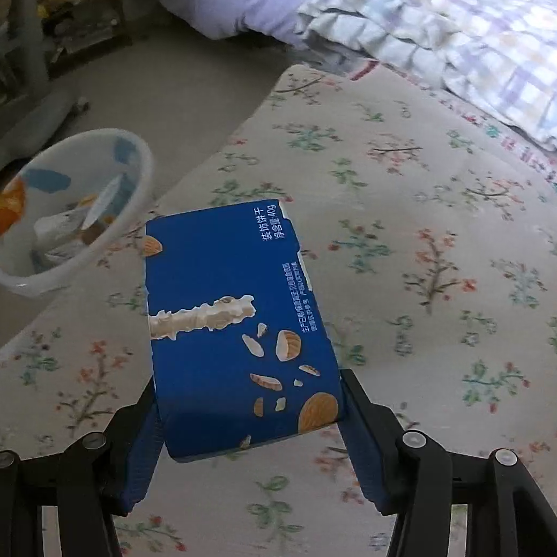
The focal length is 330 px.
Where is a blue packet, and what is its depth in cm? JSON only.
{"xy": [242, 351], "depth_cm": 10.6}
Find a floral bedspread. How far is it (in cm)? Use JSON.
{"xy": [483, 303], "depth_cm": 17.4}
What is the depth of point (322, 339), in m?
0.109
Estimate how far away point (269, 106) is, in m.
0.279
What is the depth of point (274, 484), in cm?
14.1
